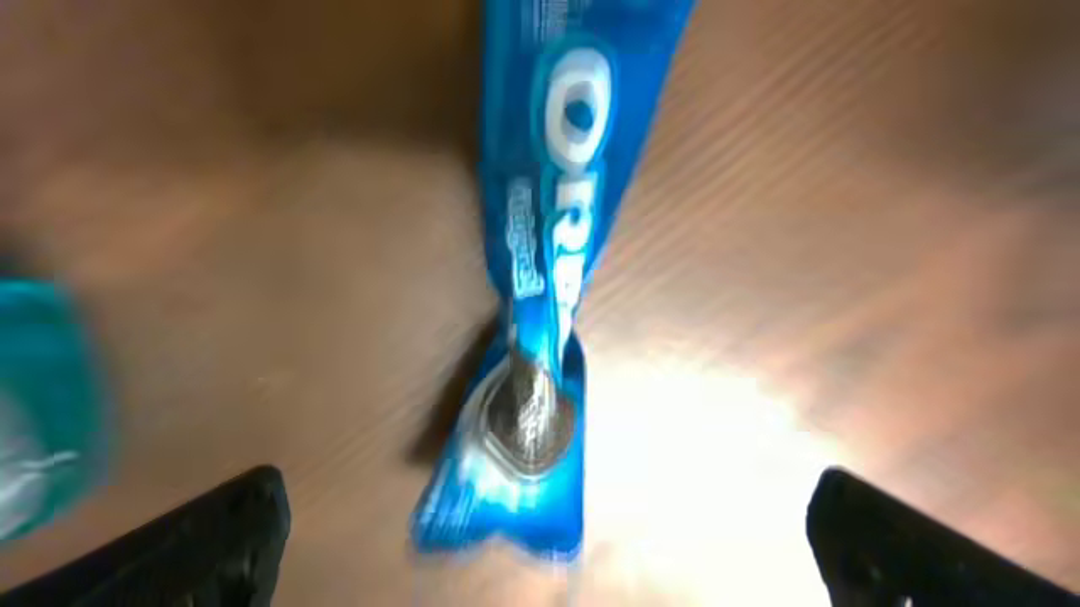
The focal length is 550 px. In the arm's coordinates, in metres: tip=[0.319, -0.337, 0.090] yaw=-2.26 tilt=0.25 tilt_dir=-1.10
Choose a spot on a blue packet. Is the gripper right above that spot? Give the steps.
Blue packet: at (527, 488)
Where the gripper would land: (518, 373)
Error right in the picture: about 0.003 m
Error up in the picture: about -0.039 m
Picture right, in the arm's axes = (cos(yaw), sin(yaw)) = (cos(-2.26), sin(-2.26)) = (-0.636, -0.772)
Picture up, in the arm's axes = (-sin(yaw), cos(yaw)) = (0.772, -0.636)
Move = error right * picture right + error up * picture up = 0.003 * (-0.636, -0.772) + (-0.039) * (0.772, -0.636) = (-0.032, 0.022) m
Target = tip + move = (0.319, -0.337) + (-0.032, 0.022) = (0.287, -0.315) m
Distance to move = sqrt((-0.032)^2 + 0.022^2) = 0.039 m
Lined up (within 0.02 m)? 0.039 >= 0.02, so no
